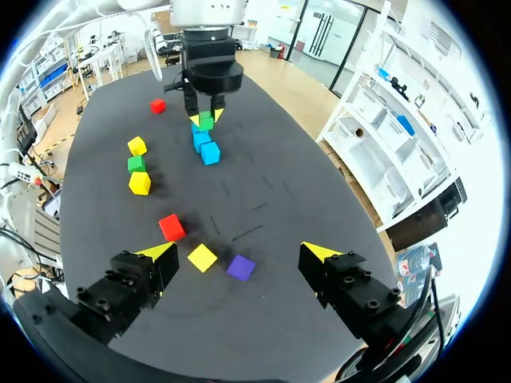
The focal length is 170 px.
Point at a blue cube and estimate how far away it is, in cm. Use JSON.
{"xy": [210, 151], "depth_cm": 31.3}
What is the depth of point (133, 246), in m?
0.221
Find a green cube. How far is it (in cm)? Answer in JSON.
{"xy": [136, 163], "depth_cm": 26.8}
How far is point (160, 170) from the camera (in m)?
0.305
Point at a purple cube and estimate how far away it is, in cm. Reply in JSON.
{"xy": [242, 266], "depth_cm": 21.5}
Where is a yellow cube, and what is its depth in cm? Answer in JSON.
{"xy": [201, 257], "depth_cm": 21.2}
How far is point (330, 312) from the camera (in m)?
0.213
